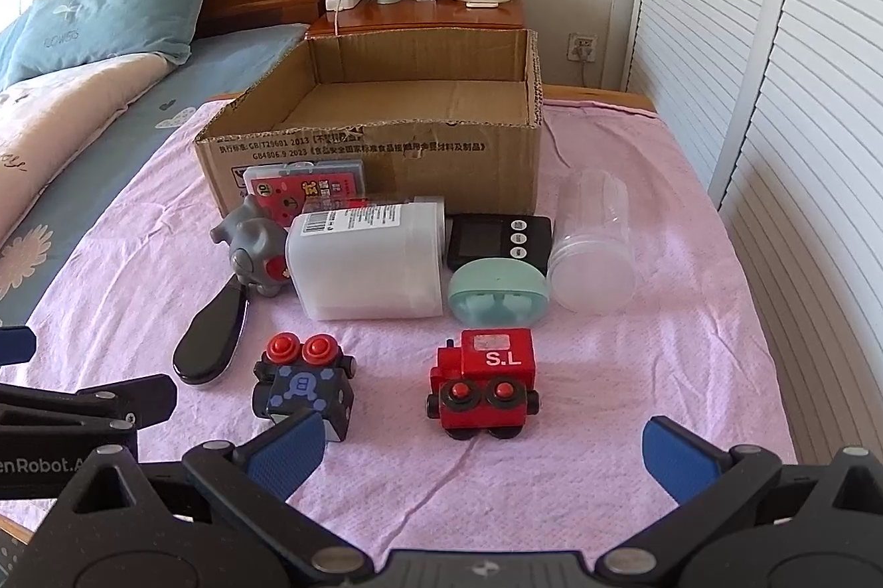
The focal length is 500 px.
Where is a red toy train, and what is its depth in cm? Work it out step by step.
Pixel: (485, 379)
Edge pixels: (481, 329), (483, 429)
Size in the image = √((483 − 481)² + (429 − 329)²) = 100 px
True size ≈ 5.0 cm
Distance from the camera = focal length × true size / size in the image = 500 × 5.0 / 100 = 25.0 cm
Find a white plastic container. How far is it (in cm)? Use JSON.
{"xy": [370, 262], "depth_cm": 25.5}
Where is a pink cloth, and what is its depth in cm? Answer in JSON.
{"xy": [688, 355], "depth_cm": 27.2}
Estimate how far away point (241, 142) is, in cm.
30.4
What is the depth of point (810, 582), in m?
0.044
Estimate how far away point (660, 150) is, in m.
0.434
